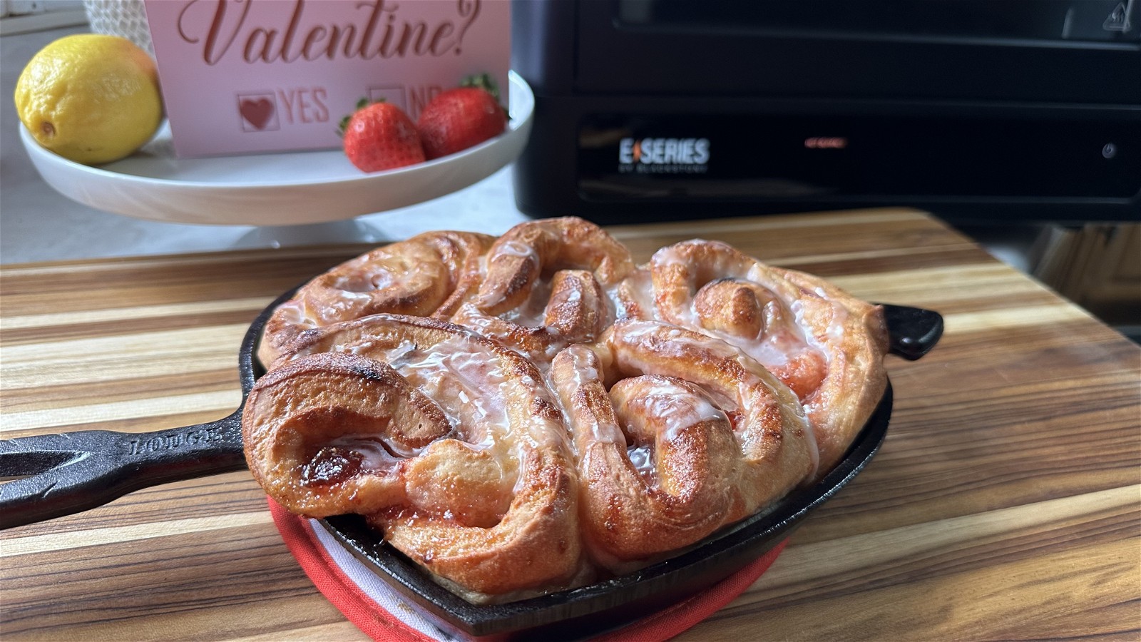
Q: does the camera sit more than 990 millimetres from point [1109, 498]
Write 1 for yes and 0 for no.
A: 0
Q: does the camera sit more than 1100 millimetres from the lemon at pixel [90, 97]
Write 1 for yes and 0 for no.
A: 0
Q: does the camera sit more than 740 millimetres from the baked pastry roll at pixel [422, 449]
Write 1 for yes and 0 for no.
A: 0
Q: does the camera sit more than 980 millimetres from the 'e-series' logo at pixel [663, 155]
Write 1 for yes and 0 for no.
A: 0
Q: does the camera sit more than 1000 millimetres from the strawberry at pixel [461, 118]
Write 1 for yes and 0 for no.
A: 0
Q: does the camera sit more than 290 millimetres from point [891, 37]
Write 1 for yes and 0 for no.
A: 1
